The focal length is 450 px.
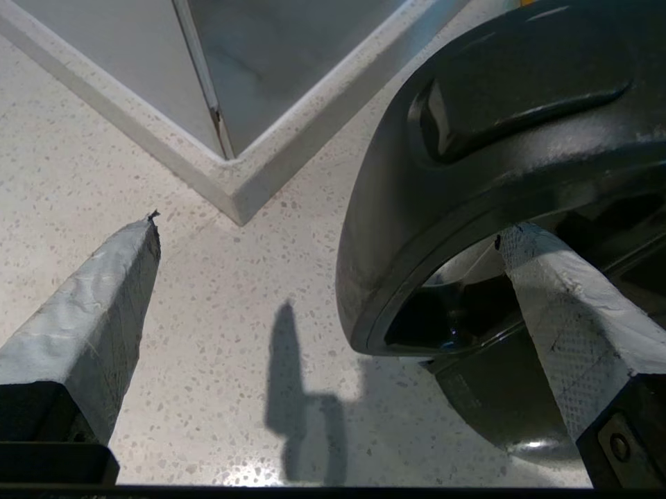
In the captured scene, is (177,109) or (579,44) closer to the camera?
(579,44)

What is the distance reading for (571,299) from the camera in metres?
0.10

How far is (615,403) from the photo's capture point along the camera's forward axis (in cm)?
8.2

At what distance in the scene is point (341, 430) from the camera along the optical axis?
253mm

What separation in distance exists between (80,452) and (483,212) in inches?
2.86

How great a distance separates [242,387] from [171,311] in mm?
67

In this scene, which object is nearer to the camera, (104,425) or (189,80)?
(104,425)

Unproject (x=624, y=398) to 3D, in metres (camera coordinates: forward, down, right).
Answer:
(0.080, 0.026, 0.049)

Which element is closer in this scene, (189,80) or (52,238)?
(189,80)

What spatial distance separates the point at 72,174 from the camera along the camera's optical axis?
317 millimetres

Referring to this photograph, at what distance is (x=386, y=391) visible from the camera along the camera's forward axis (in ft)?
0.86

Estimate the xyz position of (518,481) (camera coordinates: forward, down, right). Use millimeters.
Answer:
(243, 123, 97)

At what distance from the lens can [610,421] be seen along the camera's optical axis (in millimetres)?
83

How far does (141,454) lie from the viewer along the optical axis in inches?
9.56

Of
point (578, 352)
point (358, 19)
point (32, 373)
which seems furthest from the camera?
point (358, 19)

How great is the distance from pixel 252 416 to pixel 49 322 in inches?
7.61

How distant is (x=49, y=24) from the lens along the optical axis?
1.021 ft

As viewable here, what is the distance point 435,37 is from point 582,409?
1.165 ft

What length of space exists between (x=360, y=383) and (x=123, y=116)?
24.2cm

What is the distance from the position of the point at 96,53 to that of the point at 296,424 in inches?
10.74

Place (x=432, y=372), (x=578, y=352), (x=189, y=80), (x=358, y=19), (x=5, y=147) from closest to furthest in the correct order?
(x=578, y=352) < (x=189, y=80) < (x=432, y=372) < (x=358, y=19) < (x=5, y=147)

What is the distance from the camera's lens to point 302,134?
0.29m

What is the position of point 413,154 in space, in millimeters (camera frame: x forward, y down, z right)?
(86, -18, 15)
